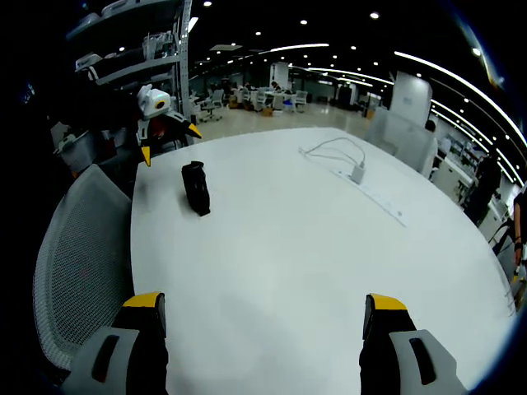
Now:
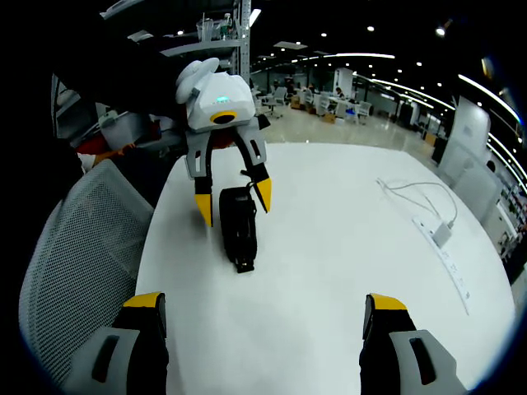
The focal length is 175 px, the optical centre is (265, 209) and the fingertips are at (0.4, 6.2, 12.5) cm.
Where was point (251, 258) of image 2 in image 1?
[209, 207]
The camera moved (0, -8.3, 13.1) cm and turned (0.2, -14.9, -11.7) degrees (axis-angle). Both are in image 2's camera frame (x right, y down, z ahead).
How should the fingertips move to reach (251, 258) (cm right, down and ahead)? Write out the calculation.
Same point in image 1: (209, 207)
Lens distortion: small
Without the rotation = (209, 207) rotated by (-0.2, 14.9, 11.7) degrees = (257, 201)
Parallax in y = 201 − 258 = -57 px
Pixels from centre = 201 − 209 = -8 px
Depth = (focal length × move down − pixels from centre × move ahead) ÷ parallax = (175 × (-8.3) − (-8) × 13.1) ÷ (-57) = (-1452.5 − (-104.8)) ÷ (-57) = -1347.7 ÷ (-57) = 23.6 cm
Right of the camera ≈ -1.9 cm
Down from the camera ≈ 6.8 cm
From the fingertips = (right, down, depth) − fingertips = (-1.9, 6.8, 23.6) − (0.4, 6.2, 12.5) = (-2.3, 0.6, 11.1) cm
Between the fingers? no
